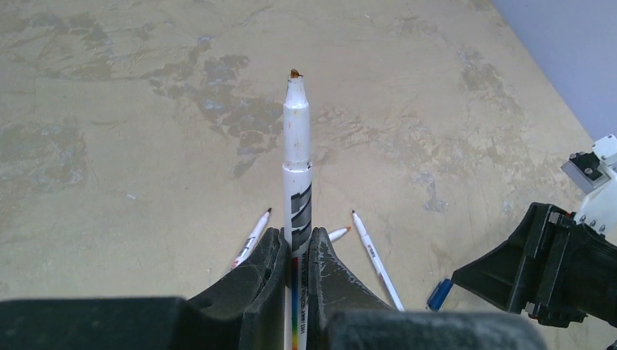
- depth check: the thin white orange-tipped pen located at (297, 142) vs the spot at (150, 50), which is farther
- The spot at (150, 50)
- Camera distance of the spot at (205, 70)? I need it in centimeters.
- 44.1 centimetres
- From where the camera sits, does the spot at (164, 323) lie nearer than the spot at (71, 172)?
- Yep
